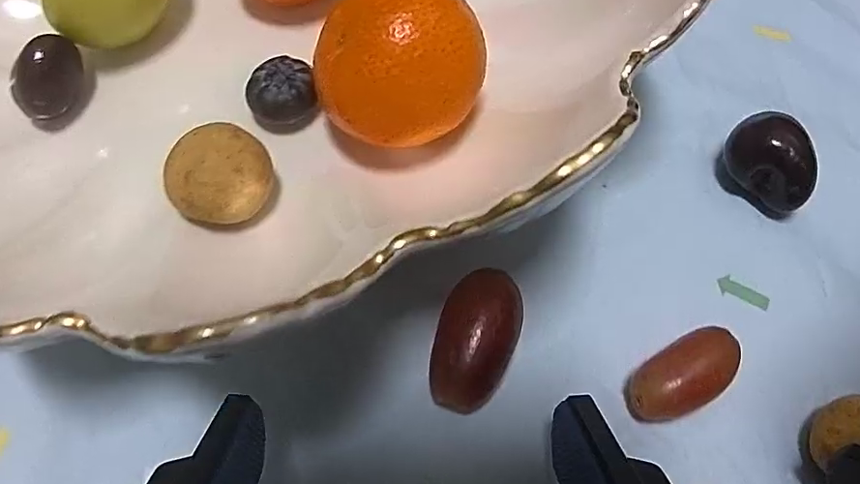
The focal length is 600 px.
What translation vector, in centimetres, points from the camera to the dark grape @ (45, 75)? Axes: x right, y down, z forward.
(-11.3, -5.6, 15.6)

Estimate where the blueberry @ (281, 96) is relative to the camera in 3D, returning x, y, z in centimetres with axes x right, y down, z forward.
(-3.4, -4.3, 15.7)

